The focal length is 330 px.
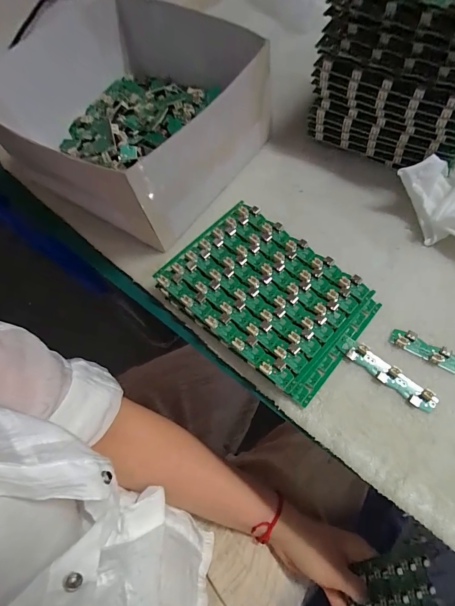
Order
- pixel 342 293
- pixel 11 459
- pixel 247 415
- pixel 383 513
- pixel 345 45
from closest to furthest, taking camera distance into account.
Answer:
pixel 11 459, pixel 342 293, pixel 345 45, pixel 383 513, pixel 247 415

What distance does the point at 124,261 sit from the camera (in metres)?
0.337

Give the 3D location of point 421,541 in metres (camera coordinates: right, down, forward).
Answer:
(0.230, 0.284, 0.332)

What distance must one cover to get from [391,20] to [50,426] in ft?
1.337

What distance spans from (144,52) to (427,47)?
319 millimetres

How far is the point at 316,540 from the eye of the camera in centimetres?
32.7

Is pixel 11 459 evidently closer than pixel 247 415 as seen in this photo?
Yes

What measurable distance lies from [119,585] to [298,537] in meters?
0.183

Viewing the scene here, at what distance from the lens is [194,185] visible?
0.322 meters

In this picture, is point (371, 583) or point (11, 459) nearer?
point (11, 459)

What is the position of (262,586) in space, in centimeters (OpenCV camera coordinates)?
(4.2, 32.6, 34.2)

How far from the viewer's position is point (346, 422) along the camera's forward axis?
237mm

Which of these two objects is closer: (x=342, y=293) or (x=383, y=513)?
(x=342, y=293)

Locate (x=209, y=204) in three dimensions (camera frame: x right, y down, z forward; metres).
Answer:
(-0.013, -0.100, 0.361)

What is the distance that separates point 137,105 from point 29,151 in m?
0.119

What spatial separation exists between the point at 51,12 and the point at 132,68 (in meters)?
0.300

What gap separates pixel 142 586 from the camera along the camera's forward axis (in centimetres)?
26.3

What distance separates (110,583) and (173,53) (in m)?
0.525

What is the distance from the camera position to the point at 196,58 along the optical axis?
1.302ft

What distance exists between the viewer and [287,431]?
450 millimetres

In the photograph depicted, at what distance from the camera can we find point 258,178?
14.23 inches

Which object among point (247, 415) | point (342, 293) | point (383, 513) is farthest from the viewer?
point (247, 415)

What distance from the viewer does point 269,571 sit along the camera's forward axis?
35.1cm
